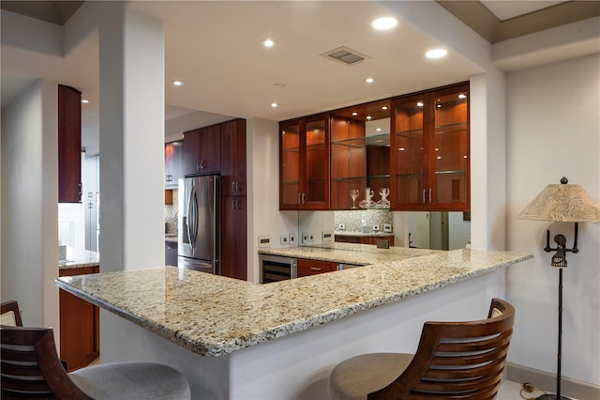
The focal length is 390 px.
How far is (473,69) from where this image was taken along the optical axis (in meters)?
2.83

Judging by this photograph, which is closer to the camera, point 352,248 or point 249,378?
point 249,378

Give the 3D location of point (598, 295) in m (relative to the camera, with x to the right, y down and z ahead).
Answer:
(2.11, 0.67, 2.77)

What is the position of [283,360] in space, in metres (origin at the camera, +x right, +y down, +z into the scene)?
(-0.06, 0.57, 1.38)

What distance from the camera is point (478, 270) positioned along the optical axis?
212cm

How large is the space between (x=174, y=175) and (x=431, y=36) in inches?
164

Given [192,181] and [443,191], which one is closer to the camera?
[443,191]

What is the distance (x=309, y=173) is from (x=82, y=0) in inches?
103

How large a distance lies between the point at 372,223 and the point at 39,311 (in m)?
3.22

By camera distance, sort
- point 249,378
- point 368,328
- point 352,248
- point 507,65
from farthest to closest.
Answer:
point 352,248, point 507,65, point 368,328, point 249,378

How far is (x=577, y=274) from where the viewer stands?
2.86 m

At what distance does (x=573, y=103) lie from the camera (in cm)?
284

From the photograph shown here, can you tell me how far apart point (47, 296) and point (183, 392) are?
7.49 ft

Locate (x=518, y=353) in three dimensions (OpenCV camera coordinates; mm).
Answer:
(1755, 1229, 3139)

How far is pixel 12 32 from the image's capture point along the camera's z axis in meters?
2.35

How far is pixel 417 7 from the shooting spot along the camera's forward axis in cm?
215

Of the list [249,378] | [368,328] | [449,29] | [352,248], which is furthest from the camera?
[352,248]

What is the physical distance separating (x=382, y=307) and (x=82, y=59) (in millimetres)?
2371

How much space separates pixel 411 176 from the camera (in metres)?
3.41

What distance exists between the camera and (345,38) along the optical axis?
88.8 inches

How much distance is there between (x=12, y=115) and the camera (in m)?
3.72

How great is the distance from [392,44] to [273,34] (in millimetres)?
728
